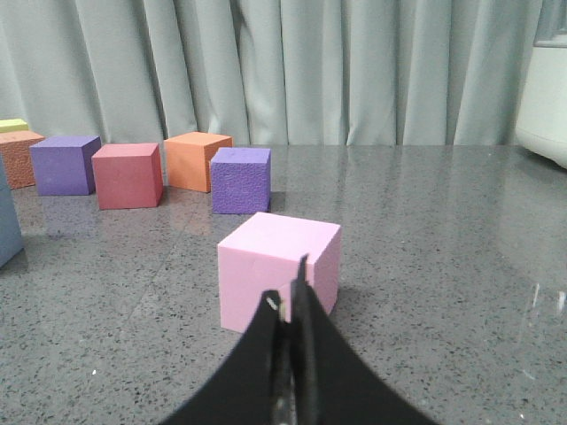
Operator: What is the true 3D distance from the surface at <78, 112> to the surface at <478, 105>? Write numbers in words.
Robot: twenty-seven inches
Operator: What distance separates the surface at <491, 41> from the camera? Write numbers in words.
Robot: twenty-seven inches
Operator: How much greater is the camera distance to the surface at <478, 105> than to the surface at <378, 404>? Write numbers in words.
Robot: twenty-six inches
